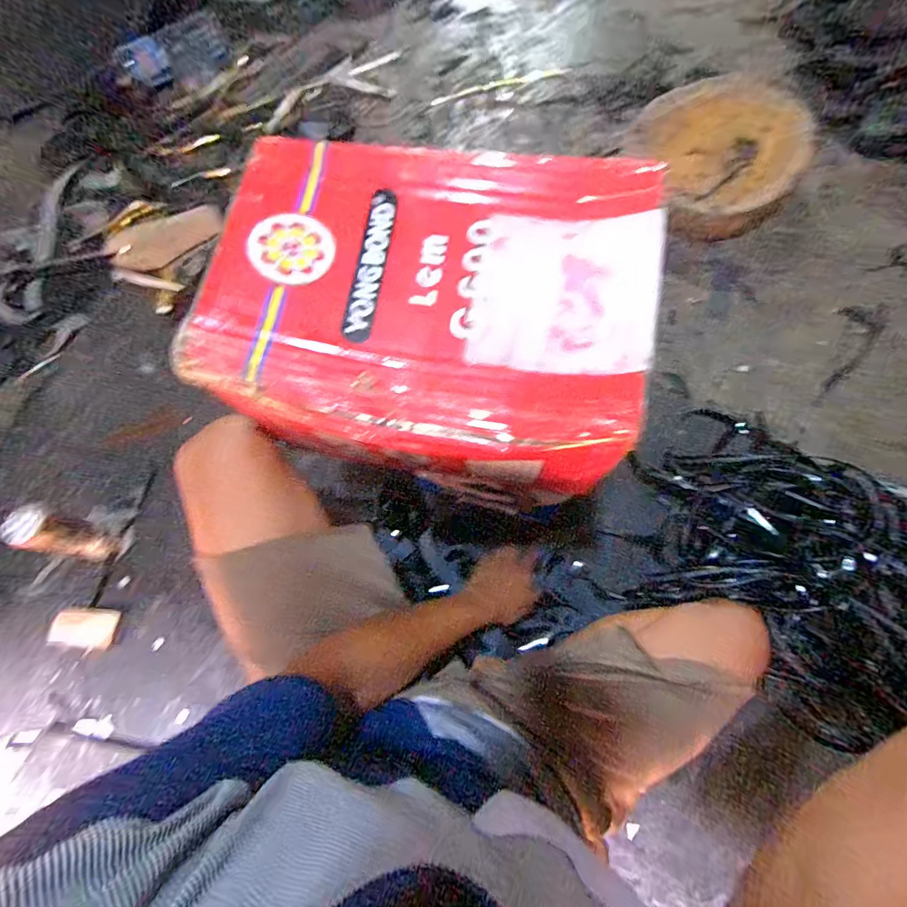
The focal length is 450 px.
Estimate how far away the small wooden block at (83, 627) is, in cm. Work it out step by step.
Edge pixels: (49, 626), (116, 632)
True size ≈ 10.3 cm
Apparent size = √((116 − 49)² + (632 − 626)²) = 67 px
Distance = focal length × true size / apparent size = 450 × 10.3 / 67 = 69.2 cm
